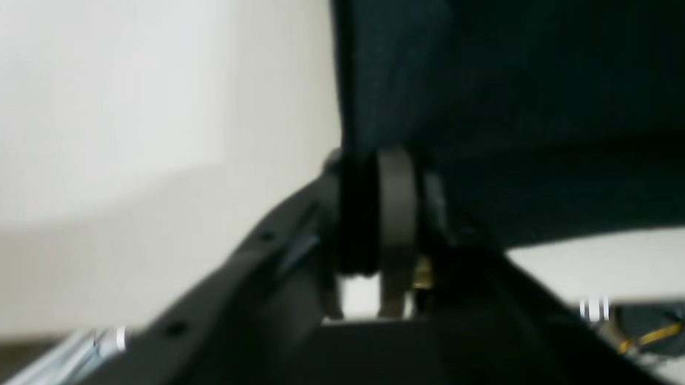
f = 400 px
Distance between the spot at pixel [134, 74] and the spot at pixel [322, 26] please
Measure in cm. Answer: about 6.9 centimeters
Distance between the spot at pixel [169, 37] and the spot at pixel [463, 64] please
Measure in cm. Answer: about 9.7 centimeters
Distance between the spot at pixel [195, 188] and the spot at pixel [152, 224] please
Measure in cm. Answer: about 2.4 centimeters
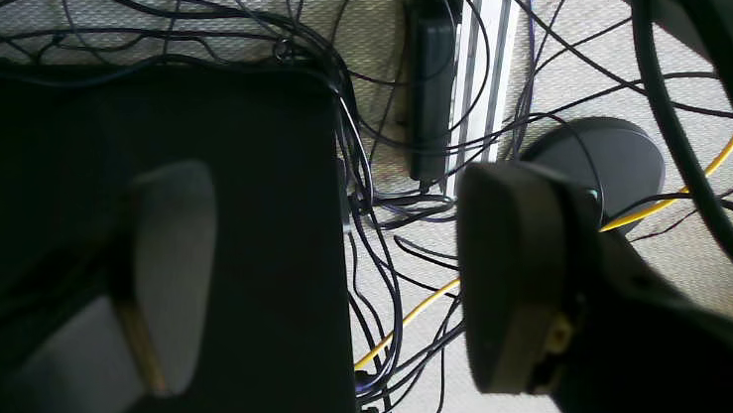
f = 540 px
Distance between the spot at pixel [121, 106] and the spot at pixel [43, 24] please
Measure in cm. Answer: about 17.3 centimeters
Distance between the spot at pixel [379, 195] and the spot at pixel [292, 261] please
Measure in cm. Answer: about 37.2 centimeters
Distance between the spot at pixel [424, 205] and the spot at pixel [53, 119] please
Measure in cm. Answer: about 46.3 centimeters
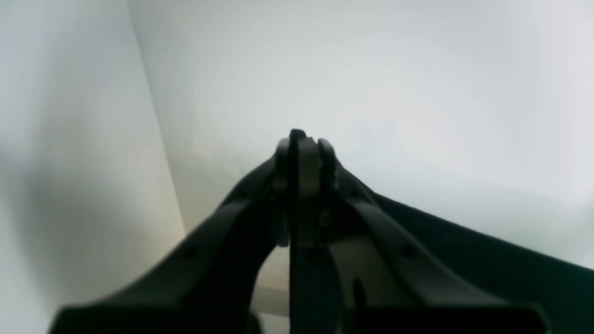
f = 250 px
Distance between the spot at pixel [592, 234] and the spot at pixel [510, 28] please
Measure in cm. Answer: about 51.3 centimeters
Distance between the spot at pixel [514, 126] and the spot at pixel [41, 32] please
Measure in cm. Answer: about 81.7 centimeters
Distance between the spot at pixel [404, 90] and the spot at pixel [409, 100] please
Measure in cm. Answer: about 2.1 centimeters
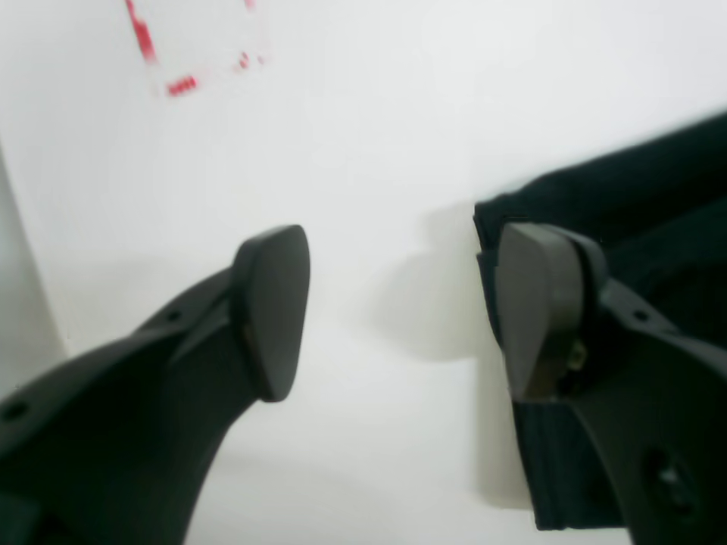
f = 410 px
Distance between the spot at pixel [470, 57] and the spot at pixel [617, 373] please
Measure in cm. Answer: about 16.8 centimeters
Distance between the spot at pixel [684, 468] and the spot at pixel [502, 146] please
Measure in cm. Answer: about 16.1 centimeters
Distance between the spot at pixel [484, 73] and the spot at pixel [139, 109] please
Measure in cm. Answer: about 21.1 centimeters
